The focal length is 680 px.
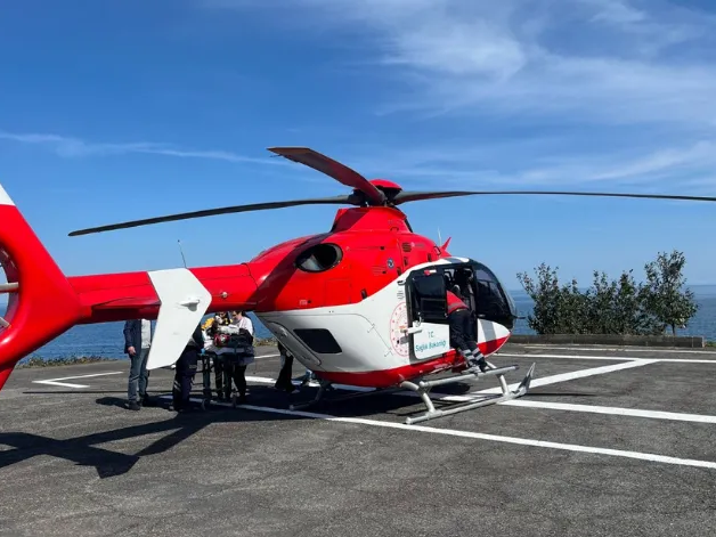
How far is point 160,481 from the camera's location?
701cm

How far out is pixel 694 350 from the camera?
20.2 meters

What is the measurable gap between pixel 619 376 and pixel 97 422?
10084mm

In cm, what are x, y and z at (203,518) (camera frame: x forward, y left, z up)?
(585, 134, -217)

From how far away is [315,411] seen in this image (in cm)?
1110

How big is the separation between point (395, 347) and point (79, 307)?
4.53m

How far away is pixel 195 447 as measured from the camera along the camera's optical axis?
8557 mm

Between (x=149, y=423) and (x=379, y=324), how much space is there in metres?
3.85

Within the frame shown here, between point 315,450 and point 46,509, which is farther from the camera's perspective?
point 315,450

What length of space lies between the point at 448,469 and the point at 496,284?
17.5ft

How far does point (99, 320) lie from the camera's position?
774cm

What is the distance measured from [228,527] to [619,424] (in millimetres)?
6029

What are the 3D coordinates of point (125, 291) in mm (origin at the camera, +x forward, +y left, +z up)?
(8052, 2791, -275)

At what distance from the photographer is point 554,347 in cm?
2229

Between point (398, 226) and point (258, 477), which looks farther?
point (398, 226)

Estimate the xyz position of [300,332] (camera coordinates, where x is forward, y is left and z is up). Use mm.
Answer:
(9996, 848, -938)

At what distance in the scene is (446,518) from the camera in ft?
19.1

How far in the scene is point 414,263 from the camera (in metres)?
10.6

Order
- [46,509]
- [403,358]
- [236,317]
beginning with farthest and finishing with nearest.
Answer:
[236,317], [403,358], [46,509]

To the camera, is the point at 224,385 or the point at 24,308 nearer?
the point at 24,308

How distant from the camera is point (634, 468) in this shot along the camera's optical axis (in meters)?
7.32

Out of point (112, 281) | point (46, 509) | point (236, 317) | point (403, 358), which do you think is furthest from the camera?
point (236, 317)

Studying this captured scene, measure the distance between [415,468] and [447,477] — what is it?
48 cm
